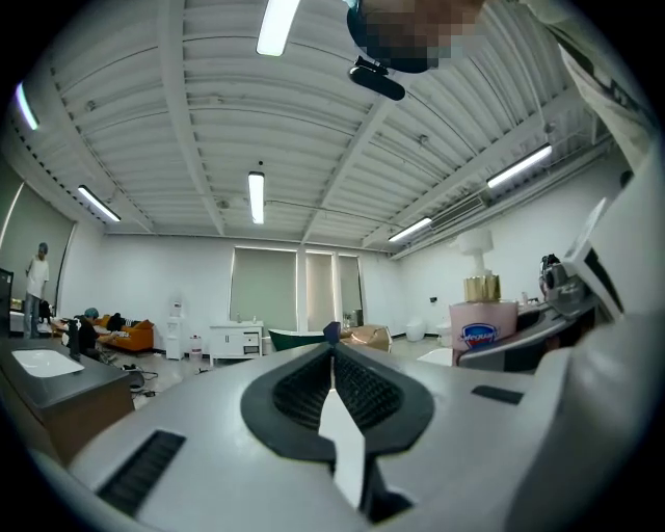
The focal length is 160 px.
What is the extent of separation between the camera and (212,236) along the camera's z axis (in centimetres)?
318.4

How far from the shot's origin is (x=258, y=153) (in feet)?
5.500

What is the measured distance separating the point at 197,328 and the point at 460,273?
6.329 m

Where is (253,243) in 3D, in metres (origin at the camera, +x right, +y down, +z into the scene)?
(-2.013, -0.563, 3.778)

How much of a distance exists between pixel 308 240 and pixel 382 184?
232.5cm

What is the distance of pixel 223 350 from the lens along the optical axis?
2.447 meters

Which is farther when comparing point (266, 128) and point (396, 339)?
point (396, 339)

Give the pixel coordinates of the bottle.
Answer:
[482,318]

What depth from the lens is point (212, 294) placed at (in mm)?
3066

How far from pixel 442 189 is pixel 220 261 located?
4.872 metres

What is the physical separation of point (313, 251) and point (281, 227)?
1178 millimetres

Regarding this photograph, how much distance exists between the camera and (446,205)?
2.886 m

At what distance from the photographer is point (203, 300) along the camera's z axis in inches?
115.36

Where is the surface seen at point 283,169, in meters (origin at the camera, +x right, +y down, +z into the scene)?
(-0.696, -1.385, 2.017)

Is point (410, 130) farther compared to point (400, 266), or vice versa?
point (400, 266)

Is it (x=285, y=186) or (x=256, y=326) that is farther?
(x=256, y=326)

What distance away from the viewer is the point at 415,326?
3.830m

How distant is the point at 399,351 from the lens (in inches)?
123.31
